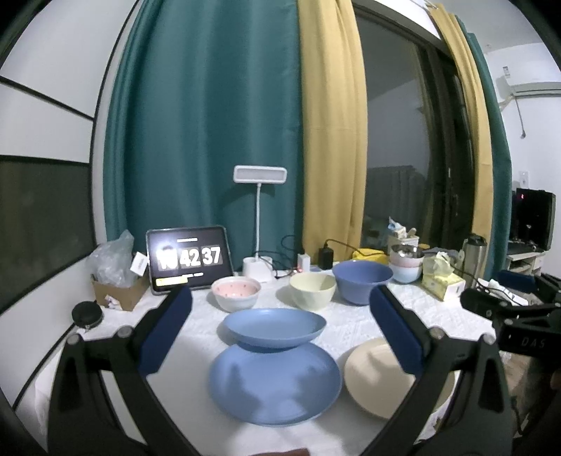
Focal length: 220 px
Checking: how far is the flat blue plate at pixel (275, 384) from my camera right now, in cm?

25.7 cm

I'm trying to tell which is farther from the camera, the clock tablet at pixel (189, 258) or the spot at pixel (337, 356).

the clock tablet at pixel (189, 258)

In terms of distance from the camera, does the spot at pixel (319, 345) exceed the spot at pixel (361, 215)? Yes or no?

no

